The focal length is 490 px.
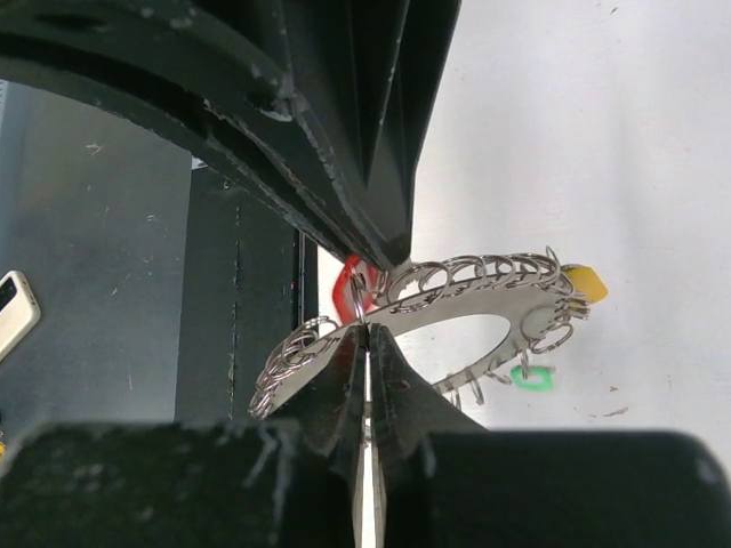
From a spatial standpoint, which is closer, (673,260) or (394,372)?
(394,372)

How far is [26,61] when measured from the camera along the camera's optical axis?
0.262 feet

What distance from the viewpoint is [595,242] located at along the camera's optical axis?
1.212 ft

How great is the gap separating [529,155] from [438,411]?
36.1 cm

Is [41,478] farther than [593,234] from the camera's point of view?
No

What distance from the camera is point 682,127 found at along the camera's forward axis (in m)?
0.363

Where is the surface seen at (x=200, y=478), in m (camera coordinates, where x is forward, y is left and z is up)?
(0.031, 0.010, -0.013)

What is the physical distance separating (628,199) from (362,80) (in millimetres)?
326

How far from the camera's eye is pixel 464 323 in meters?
0.393

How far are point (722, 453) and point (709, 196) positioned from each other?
0.580 feet

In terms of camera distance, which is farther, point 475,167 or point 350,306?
point 475,167

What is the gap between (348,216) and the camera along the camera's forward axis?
0.127m

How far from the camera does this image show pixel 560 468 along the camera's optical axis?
31 millimetres

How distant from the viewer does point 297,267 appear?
466 mm

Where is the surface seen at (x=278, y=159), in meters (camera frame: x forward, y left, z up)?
(0.107, 0.019, 0.025)

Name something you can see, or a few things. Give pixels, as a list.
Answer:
- big flat grey metal keyring [436, 306]

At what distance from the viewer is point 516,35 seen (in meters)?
0.427

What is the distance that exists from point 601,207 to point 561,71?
0.123 metres
